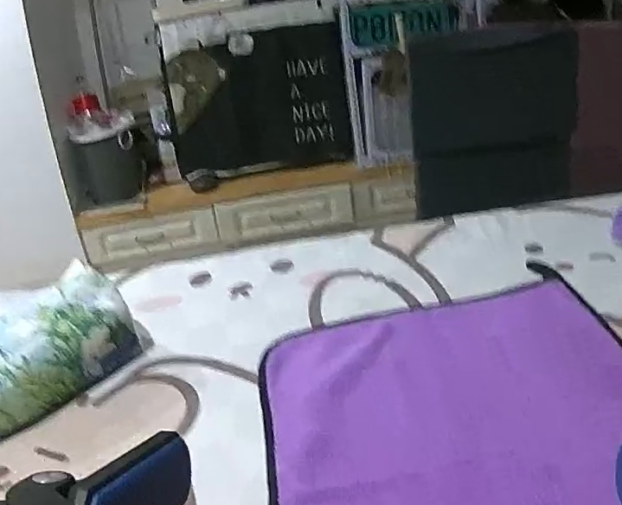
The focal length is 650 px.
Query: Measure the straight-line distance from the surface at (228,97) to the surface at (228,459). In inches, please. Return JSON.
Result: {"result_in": 74.0}
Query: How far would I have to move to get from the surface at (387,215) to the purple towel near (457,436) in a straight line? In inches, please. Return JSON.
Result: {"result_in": 75.1}
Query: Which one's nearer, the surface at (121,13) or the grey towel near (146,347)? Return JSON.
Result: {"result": null}
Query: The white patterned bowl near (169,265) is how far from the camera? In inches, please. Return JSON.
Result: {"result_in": null}
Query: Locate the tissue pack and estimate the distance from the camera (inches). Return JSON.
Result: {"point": [37, 349], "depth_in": 19.5}
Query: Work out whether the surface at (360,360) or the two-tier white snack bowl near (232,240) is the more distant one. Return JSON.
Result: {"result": null}
